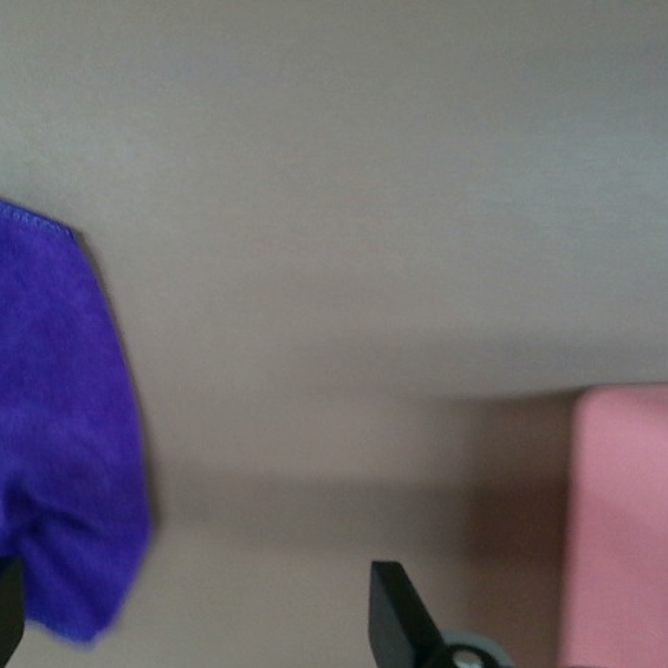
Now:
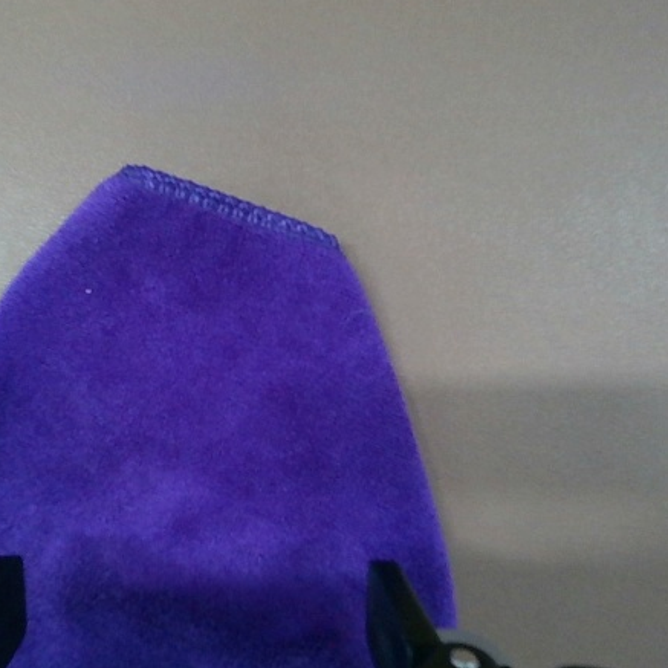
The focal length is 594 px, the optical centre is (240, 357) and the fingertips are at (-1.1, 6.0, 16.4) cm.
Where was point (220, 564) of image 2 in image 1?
[0, 425]
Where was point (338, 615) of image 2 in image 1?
[70, 458]
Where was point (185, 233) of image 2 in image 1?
out of view
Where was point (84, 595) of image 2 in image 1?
out of view
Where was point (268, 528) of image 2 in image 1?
[31, 404]
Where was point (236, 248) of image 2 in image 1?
[8, 233]
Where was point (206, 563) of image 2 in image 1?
out of view
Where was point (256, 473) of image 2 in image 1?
[25, 371]
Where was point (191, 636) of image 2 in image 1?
out of view
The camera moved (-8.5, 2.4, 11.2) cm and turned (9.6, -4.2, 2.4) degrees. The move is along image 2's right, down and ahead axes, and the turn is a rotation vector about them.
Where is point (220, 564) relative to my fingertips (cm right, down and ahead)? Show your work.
In image 1: (0, 425)
Lens distortion: small
Corrected for the turn = (0, 425) rotated by (-9.6, 4.2, -2.4) degrees = (47, 535)
Shift in x = 47 - 220 = -173 px
Pixels from centre = 47 - 240 = -193 px
Depth = (focal length · move right - pixels from centre · move ahead) / shift = (594 · (-8.5) - (-193) · 11.2) / (-173) = (-5049 - (-2161.6)) / (-173) = -2887.4 / (-173) = 16.7 cm
Right of the camera = (x - centre x) · depth / focal length = (220 - 240) · 16.7 / 594 = -0.6 cm
Down from the camera = (y - centre y) · depth / focal length = (564 - 357) · 16.7 / 594 = 5.8 cm
Offset = (right, down, depth) - fingertips = (-0.6, 5.8, 16.7) - (-1.1, 6.0, 16.4) = (0.5, -0.2, 0.3) cm
Would the fingertips close on that exact spot? yes
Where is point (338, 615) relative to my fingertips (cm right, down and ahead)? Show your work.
In image 1: (70, 458)
Lens distortion: small
Corrected for the turn = (70, 458) rotated by (-9.6, 4.2, -2.4) degrees = (116, 568)
Shift in x = 116 - 338 = -222 px
Pixels from centre = 116 - 240 = -124 px
Depth = (focal length · move right - pixels from centre · move ahead) / shift = (594 · (-8.5) - (-124) · 11.2) / (-222) = (-5049 - (-1388.8)) / (-222) = -3660.2 / (-222) = 16.5 cm
Right of the camera = (x - centre x) · depth / focal length = (338 - 240) · 16.5 / 594 = 2.7 cm
Down from the camera = (y - centre y) · depth / focal length = (615 - 357) · 16.5 / 594 = 7.2 cm
Offset = (right, down, depth) - fingertips = (2.7, 7.2, 16.5) - (-1.1, 6.0, 16.4) = (3.8, 1.2, 0.1) cm
Would the fingertips close on that exact spot? maybe
